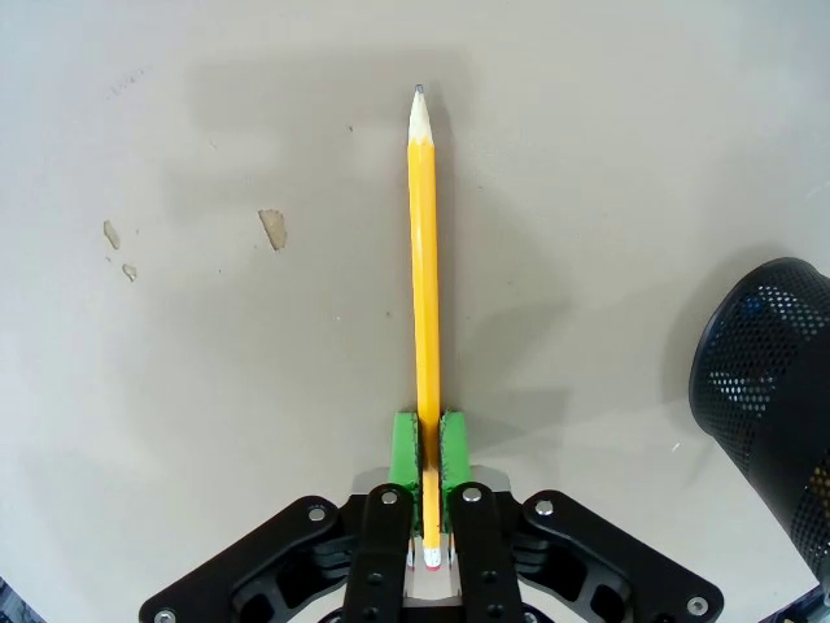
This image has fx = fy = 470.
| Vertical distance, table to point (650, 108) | 0.0 in |
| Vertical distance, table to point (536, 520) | 2.5 in |
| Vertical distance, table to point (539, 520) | 2.5 in |
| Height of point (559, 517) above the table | 2.5 in |
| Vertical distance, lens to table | 5.2 in |
